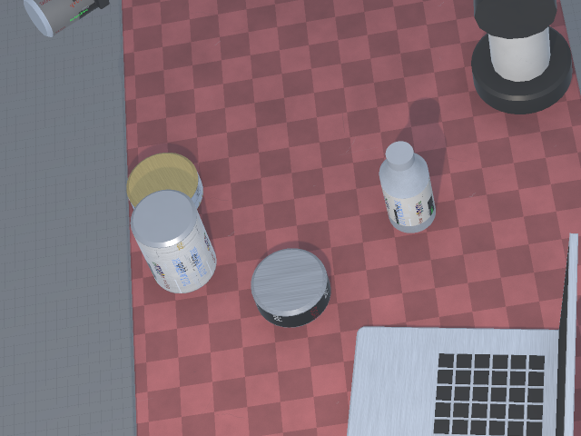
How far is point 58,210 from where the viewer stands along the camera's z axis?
2752 millimetres

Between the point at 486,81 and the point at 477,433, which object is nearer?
the point at 477,433

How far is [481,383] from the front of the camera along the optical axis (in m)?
1.762

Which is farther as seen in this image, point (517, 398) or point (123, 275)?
point (123, 275)

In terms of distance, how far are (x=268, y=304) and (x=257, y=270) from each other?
1.82 inches

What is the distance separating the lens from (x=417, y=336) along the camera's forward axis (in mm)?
1805

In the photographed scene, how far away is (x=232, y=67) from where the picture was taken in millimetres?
2054

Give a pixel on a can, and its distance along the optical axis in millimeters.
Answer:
(173, 241), 1806 millimeters

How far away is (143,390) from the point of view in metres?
1.842

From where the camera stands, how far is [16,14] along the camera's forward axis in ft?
9.804

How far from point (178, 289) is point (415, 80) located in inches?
15.03

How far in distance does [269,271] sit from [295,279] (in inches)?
1.27

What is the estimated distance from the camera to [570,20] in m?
2.773

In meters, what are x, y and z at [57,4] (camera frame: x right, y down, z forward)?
(-0.250, -0.230, 1.814)

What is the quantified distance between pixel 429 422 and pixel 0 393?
102.8 centimetres

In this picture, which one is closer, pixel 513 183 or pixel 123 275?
pixel 513 183

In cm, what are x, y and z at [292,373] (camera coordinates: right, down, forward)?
(0.2, 16.8, 182.1)

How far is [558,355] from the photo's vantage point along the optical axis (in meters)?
1.734
